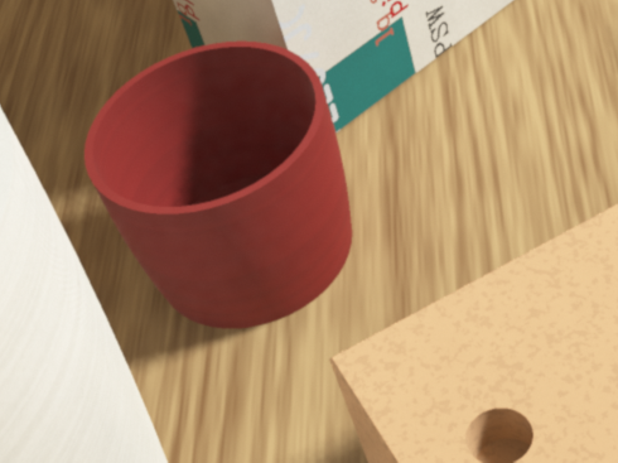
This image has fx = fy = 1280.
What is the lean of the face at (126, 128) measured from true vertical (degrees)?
1
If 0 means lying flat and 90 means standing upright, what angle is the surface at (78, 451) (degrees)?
87
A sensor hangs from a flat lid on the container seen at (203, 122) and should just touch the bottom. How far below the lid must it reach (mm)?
39
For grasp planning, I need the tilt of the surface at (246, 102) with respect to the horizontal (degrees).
87
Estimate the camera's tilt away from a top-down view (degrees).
45
